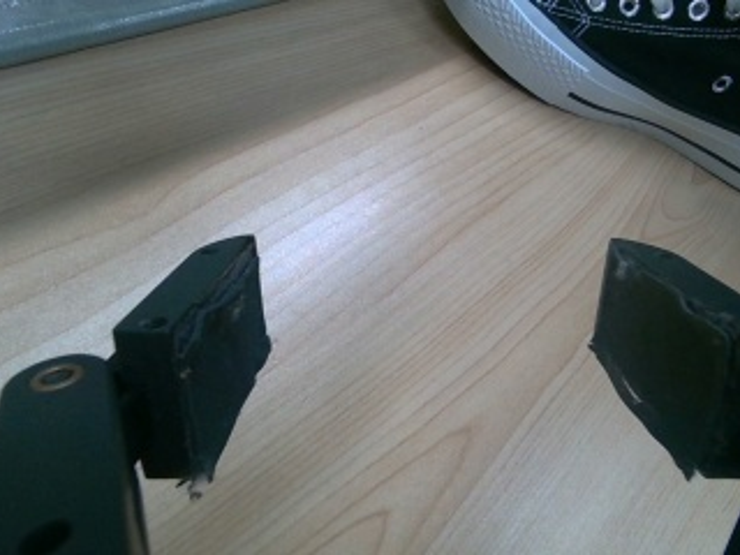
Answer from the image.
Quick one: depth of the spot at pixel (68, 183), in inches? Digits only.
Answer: 6.5
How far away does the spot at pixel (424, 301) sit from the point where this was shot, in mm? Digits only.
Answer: 187
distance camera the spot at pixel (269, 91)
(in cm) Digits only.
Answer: 20.8
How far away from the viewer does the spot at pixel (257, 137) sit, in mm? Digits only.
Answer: 196
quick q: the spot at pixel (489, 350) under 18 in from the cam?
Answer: yes
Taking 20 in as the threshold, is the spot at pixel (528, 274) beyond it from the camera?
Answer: no
